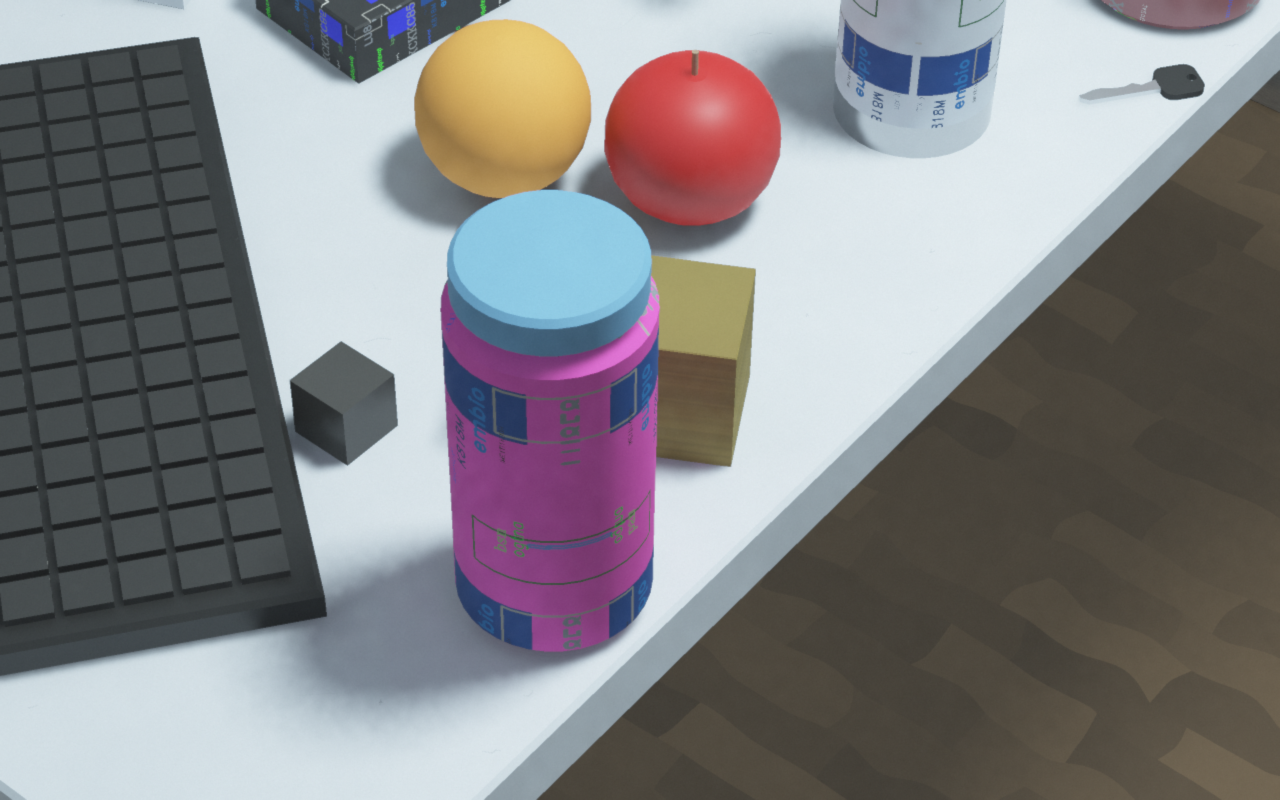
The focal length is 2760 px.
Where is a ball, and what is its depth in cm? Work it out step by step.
Location: (502, 108)
Endpoints: (414, 108), (590, 108)
Size in the image = 590 − 414 = 176 px
True size ≈ 6.5 cm
Distance = focal length × true size ÷ size in the image = 2760 × 6.5 ÷ 176 = 101.9 cm
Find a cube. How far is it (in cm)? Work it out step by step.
Location: (344, 402)
Endpoints: (302, 435), (385, 369)
Size in the image = √((385 − 302)² + (435 − 369)²) = 106 px
True size ≈ 3.8 cm
Distance = focal length × true size ÷ size in the image = 2760 × 3.8 ÷ 106 = 98.9 cm
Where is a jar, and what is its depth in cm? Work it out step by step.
Location: (551, 418)
Endpoints: (446, 420), (656, 420)
Size in the image = 656 − 446 = 210 px
True size ≈ 6.4 cm
Distance = focal length × true size ÷ size in the image = 2760 × 6.4 ÷ 210 = 84.1 cm
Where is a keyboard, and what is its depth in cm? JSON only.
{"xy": [134, 372], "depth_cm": 96.0}
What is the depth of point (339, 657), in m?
0.893
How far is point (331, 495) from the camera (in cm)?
94.3
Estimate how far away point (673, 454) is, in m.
0.955
